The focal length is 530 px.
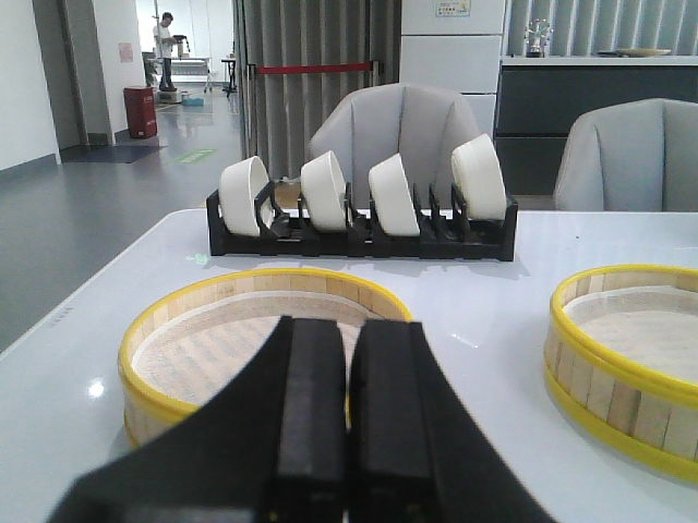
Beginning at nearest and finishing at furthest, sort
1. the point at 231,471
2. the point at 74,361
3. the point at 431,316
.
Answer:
the point at 231,471 → the point at 74,361 → the point at 431,316

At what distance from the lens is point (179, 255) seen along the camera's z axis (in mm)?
718

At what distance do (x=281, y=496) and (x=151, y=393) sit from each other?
0.961 feet

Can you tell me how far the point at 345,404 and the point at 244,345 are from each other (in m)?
0.39

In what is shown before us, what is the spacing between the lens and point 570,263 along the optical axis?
691 mm

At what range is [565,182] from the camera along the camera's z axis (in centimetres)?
98.8

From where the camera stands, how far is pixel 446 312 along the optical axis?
0.57 metres

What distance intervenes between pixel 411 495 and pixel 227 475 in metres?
0.02

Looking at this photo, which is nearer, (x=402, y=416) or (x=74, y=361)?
(x=402, y=416)

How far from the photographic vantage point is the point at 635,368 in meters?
0.35

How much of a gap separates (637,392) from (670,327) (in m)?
0.16

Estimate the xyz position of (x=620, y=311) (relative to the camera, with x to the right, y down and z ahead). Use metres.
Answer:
(0.250, 0.068, 0.500)

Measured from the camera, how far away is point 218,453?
2.77 inches

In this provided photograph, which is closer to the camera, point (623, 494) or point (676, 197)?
point (623, 494)

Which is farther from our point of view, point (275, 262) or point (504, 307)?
point (275, 262)

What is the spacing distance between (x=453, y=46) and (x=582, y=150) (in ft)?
6.69

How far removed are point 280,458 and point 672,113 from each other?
47.41 inches

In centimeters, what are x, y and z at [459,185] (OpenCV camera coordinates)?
(14.8, -7.0, 72.0)

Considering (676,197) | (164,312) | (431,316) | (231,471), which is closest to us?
(231,471)

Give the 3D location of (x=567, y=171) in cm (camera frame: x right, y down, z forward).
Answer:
(40.4, -12.2, 99.9)

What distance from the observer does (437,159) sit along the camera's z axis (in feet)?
4.94

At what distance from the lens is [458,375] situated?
0.46m

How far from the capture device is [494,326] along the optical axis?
1.764 ft
